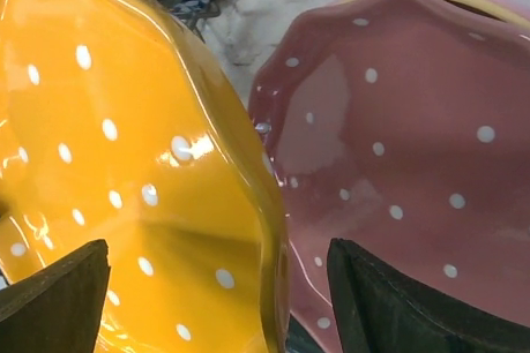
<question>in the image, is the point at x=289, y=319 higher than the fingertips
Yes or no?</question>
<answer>No.</answer>
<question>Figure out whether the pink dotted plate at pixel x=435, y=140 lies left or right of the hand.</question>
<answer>Right, no doubt.</answer>
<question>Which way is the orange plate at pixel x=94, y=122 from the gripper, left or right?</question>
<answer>Going by the photo, left.</answer>
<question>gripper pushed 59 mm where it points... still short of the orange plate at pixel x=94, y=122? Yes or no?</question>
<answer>no</answer>
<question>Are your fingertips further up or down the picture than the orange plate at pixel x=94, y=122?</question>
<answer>The fingertips are further down in the picture.</answer>
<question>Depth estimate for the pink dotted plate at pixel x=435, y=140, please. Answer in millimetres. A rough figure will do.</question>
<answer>Maybe 182 mm.</answer>
